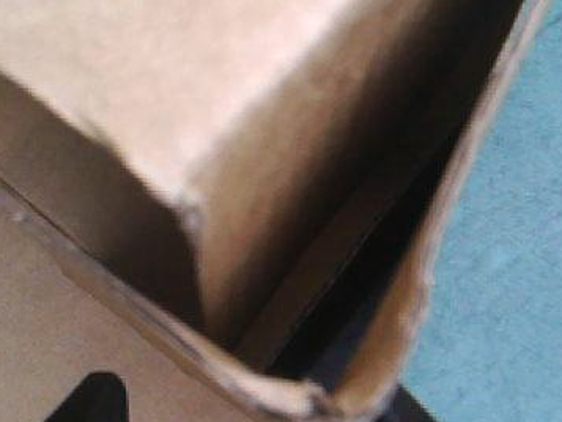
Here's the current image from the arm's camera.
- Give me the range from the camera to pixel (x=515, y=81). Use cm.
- 27.6 centimeters.
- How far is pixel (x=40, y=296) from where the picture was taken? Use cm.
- 25.8 centimeters.
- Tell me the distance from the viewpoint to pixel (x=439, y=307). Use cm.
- 25.3 centimeters.
